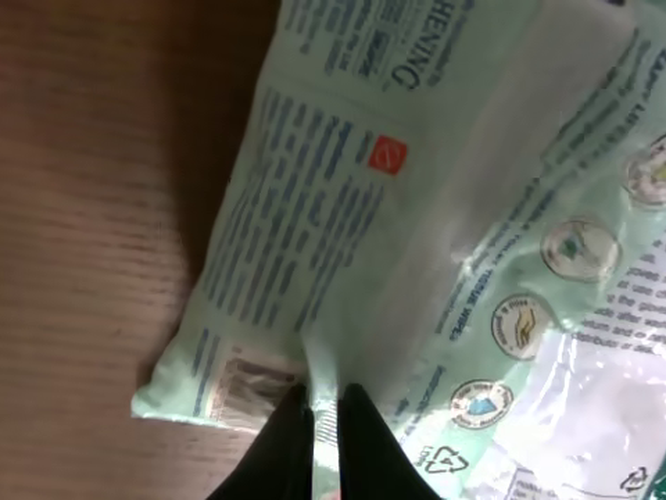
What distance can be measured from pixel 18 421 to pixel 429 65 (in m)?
0.133

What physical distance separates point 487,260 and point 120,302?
85 mm

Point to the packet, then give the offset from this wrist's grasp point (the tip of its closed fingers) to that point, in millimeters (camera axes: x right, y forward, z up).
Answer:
[429, 182], offset (22, -6, 47)

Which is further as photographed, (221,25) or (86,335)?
(86,335)

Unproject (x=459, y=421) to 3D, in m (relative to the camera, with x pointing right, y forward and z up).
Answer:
(0.030, 0.106, -0.040)

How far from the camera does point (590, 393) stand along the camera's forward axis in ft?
0.362

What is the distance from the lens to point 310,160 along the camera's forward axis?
3.47 inches

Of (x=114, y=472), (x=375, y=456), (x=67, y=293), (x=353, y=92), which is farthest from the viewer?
(x=114, y=472)

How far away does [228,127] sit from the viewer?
0.094m

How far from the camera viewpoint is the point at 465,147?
88mm

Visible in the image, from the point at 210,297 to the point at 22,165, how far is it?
48 millimetres

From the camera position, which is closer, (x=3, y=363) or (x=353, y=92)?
(x=353, y=92)

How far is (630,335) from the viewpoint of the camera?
0.104 meters

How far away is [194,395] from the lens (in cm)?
10.8

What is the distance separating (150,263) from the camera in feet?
0.340

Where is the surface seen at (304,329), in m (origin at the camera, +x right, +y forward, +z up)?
(-0.006, 0.099, -0.018)

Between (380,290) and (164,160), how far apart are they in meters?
0.054

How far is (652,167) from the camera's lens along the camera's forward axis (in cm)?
8.9
